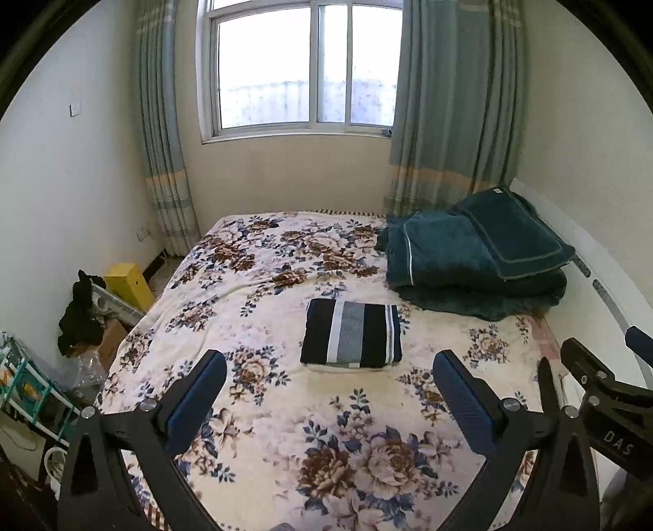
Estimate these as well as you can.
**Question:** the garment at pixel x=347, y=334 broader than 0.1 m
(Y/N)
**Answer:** Y

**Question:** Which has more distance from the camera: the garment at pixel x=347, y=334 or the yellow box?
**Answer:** The yellow box, it's more distant.

